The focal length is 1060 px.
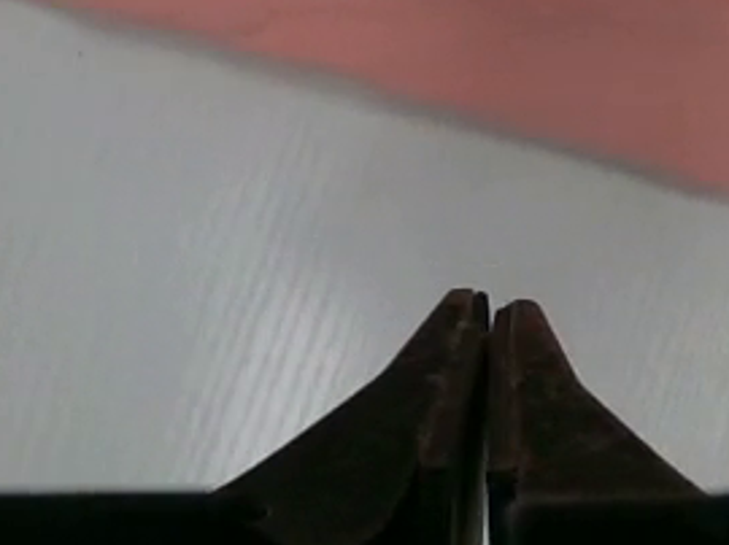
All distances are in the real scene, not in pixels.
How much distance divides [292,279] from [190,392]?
0.132 ft

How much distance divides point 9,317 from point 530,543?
0.900 ft

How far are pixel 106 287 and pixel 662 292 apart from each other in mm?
147

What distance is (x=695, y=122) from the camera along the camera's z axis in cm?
27.0

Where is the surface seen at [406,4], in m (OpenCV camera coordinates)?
(0.011, -0.069, 0.271)

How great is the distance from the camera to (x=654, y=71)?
0.269 meters

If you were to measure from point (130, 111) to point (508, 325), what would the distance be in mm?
177

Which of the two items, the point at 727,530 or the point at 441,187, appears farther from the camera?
the point at 441,187

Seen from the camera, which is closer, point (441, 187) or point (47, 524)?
point (47, 524)

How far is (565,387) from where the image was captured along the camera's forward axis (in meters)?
0.106

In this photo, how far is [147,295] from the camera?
28.8 centimetres

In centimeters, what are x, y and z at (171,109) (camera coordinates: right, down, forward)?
(-4.9, -4.2, 28.1)

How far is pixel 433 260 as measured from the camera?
0.282 meters

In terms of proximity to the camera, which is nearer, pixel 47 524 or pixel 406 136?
pixel 47 524

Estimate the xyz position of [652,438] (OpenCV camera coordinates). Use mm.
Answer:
(79, 46, 287)

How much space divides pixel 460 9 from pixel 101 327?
4.91 inches

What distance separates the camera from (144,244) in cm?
28.6

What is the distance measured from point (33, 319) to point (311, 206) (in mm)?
77

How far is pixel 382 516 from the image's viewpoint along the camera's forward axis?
75 millimetres

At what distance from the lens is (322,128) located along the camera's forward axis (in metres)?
0.279

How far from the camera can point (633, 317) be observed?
0.282 meters
